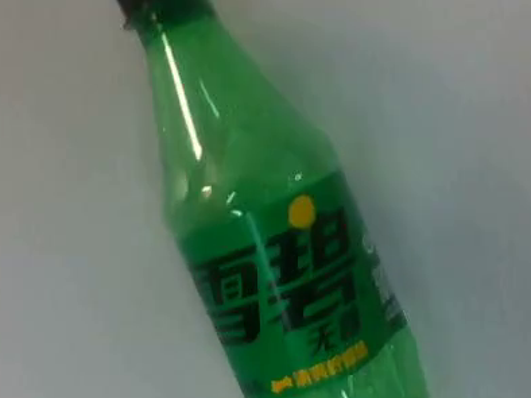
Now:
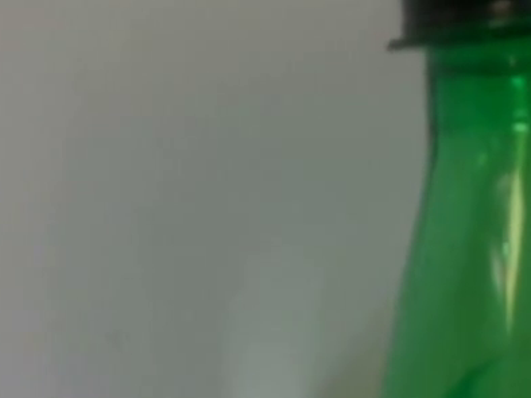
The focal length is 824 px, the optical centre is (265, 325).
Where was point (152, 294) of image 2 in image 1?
[79, 149]
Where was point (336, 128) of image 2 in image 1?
[129, 64]
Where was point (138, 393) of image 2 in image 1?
[84, 192]
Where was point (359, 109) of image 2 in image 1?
[135, 55]
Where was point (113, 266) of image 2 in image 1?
[60, 141]
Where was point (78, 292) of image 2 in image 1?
[49, 156]
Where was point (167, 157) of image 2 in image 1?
[69, 92]
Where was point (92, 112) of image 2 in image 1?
[36, 83]
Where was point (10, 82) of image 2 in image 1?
[3, 80]
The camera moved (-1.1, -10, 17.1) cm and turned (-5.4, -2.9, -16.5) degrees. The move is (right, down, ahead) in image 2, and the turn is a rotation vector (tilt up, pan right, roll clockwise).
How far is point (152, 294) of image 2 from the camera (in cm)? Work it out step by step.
In image 1: (79, 149)
Lens distortion: small
With the camera's turn undone = (79, 149) rotated by (5.4, 2.9, 16.5) degrees = (187, 28)
Parallax in y = 28 - 294 = -266 px
Pixels from centre = 28 - 325 = -297 px
Depth = (focal length · move down - pixels from centre · move ahead) / parallax = (824 · (-10) - (-297) · 17.1) / (-266) = (-8240 - (-5078.7)) / (-266) = -3161.3 / (-266) = 11.9 cm
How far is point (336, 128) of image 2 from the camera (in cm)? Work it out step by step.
In image 1: (129, 64)
Lens distortion: small
With the camera's turn undone = (129, 64) rotated by (5.4, 2.9, 16.5) degrees = (260, -45)
Parallax in y = -45 - 128 = -173 px
Pixels from centre = -45 - 325 = -370 px
Depth = (focal length · move down - pixels from centre · move ahead) / parallax = (824 · (-10) - (-370) · 17.1) / (-173) = (-8240 - (-6327)) / (-173) = -1913 / (-173) = 11.1 cm
